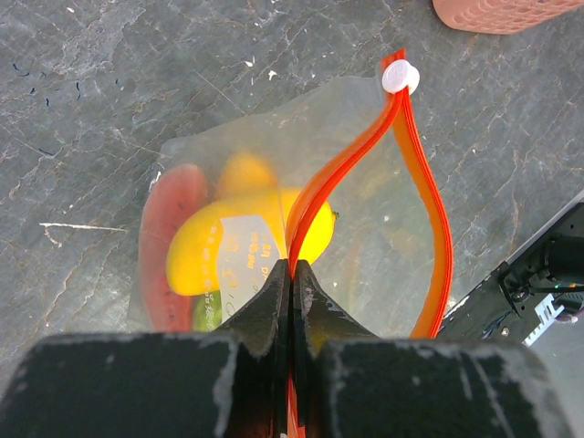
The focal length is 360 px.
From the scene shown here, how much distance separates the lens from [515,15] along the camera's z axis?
1.308 ft

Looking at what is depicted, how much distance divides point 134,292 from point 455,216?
0.38 metres

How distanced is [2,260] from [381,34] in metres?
0.44

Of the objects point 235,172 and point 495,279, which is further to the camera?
point 495,279

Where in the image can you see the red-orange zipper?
(365,145)

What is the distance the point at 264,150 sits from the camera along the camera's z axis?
0.36m

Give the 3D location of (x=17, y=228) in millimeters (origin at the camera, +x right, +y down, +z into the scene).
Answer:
(-233, 8, 293)

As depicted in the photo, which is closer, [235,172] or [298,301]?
[298,301]

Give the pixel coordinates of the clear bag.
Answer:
[374, 255]

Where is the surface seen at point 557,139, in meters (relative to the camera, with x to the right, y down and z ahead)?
(0.376, -0.115, 0.509)

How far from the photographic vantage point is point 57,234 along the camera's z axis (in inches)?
11.93

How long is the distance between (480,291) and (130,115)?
456 mm

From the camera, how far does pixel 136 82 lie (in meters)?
0.32

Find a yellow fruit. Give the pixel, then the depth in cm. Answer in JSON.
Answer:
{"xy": [211, 252], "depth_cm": 23.3}

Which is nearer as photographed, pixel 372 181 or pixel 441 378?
pixel 441 378

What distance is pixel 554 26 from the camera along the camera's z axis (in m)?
0.50

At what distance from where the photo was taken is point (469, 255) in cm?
45.5

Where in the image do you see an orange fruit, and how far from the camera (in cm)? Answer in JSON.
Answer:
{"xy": [245, 172], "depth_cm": 35.4}

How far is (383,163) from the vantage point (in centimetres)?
41.1

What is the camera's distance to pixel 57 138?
302mm

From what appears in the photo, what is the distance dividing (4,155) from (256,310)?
314mm

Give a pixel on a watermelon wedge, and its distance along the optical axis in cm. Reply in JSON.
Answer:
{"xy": [163, 236], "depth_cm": 32.7}
